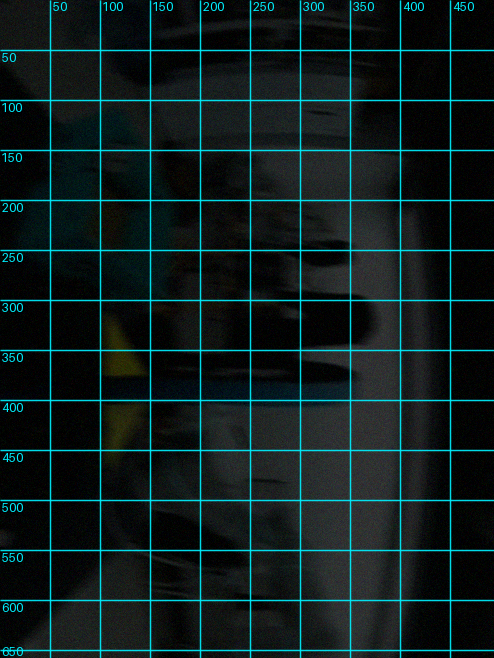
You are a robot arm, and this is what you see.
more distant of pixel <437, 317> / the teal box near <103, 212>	Pixel <437, 317>.
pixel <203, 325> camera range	3.54 meters.
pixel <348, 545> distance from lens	2.88 meters.
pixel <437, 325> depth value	2.91 meters.
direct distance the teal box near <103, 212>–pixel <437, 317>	3.05 meters.
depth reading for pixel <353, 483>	3.02 meters.
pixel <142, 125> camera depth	2.64 meters.
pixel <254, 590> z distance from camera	2.77 meters.
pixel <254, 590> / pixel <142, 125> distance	4.64 meters.
